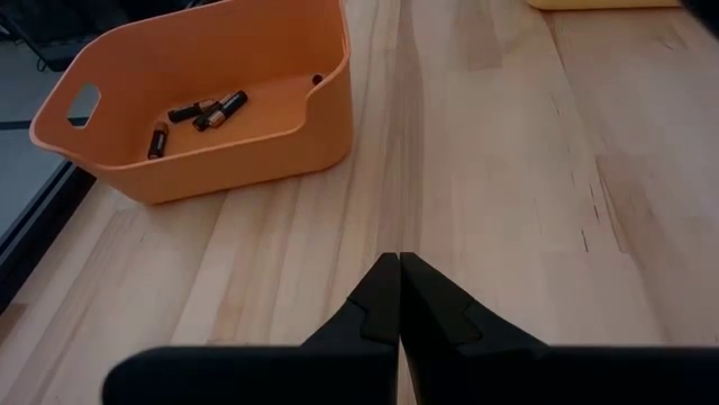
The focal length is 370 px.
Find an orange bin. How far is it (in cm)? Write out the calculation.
Pixel: (281, 134)
Endpoints: (29, 135), (350, 69)
Apparent span = sqrt((350 - 29)^2 + (135 - 69)^2) = 328 px
Real span ≈ 19.7 cm
Distance from the camera = focal length * real span / apparent span = 370 * 19.7 / 328 = 22.2 cm
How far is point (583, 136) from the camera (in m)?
0.247
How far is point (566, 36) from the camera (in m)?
0.316
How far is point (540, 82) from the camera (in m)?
0.287
